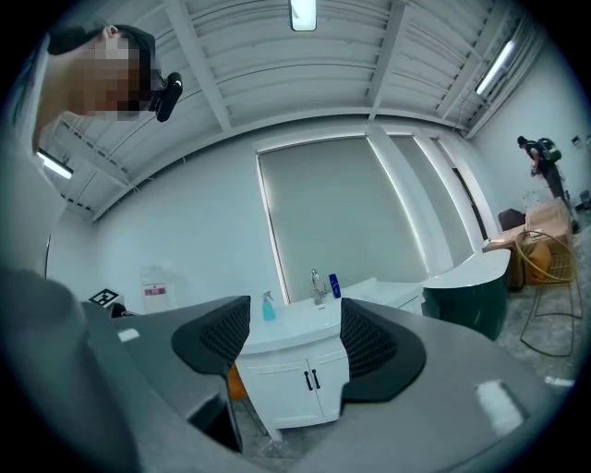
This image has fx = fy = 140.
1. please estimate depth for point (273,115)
1.31 m
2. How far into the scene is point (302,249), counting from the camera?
1.27 m
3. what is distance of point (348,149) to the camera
1.58 m
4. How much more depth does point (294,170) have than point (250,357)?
1.00 m
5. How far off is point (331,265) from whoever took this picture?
1.22 m
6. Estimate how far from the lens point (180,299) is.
1.05 m
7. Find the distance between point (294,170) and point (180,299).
1.81 m
